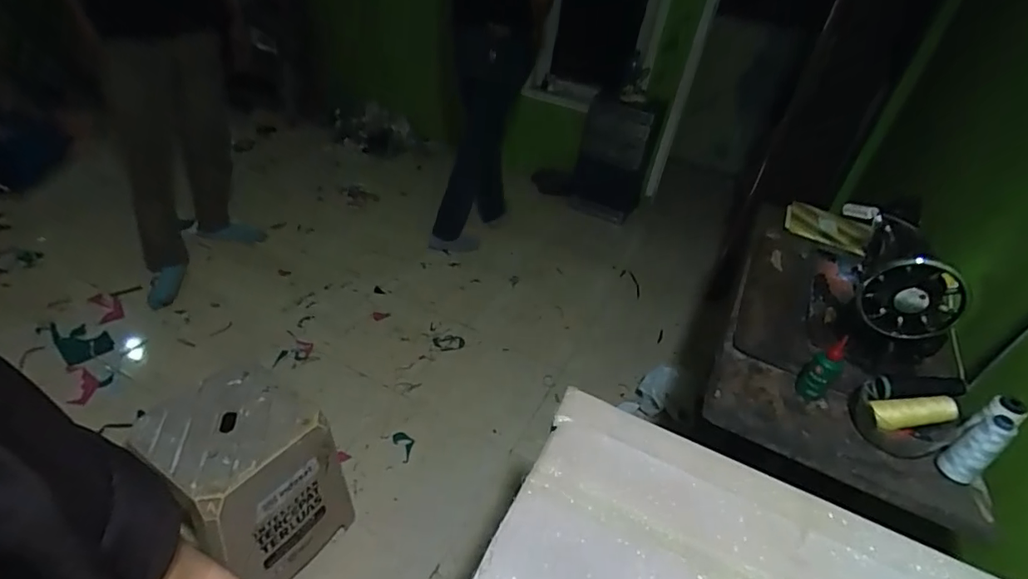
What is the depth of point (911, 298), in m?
0.790
